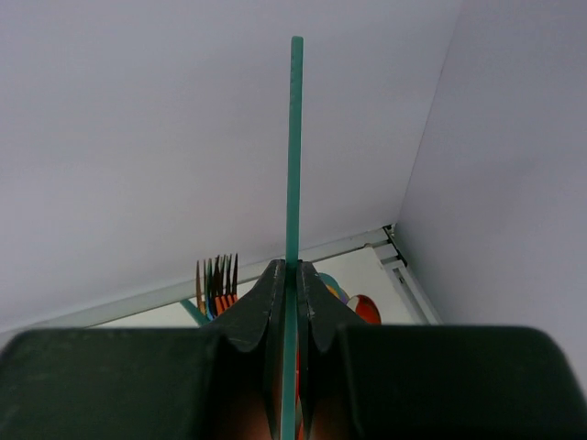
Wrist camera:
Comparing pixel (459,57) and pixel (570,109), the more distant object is pixel (459,57).
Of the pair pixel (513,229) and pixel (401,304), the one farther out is pixel (401,304).
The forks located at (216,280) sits 29.9 cm from the camera.
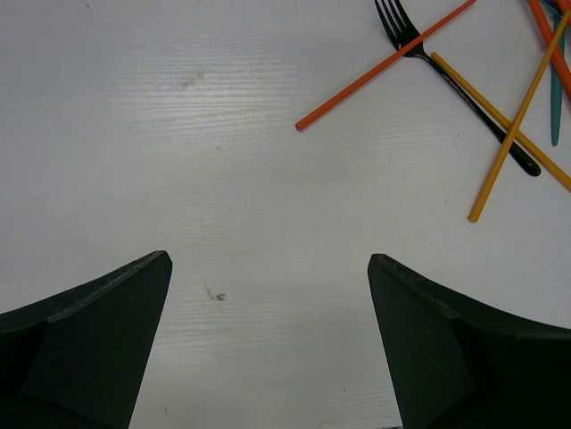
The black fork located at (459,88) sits 29.8 cm from the camera.
